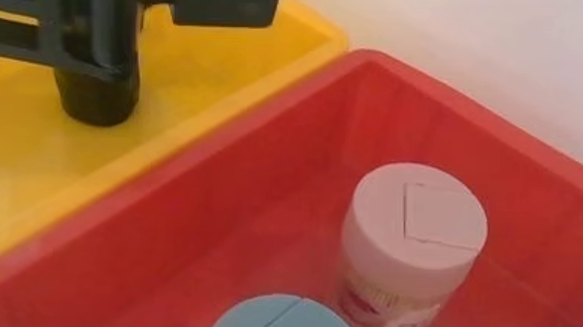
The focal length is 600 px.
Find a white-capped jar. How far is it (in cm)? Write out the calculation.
Position in the image: (415, 228)
Opposite edges: (347, 216), (448, 297)
Size in the image = sqrt((448 - 347)^2 + (297 - 216)^2) = 129 px
Physical size ≈ 4.7 cm
Distance = focal length * physical size / size in the image = 600 * 4.7 / 129 = 21.9 cm
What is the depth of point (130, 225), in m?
0.231
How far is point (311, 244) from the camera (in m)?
0.301
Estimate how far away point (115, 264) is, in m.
0.238
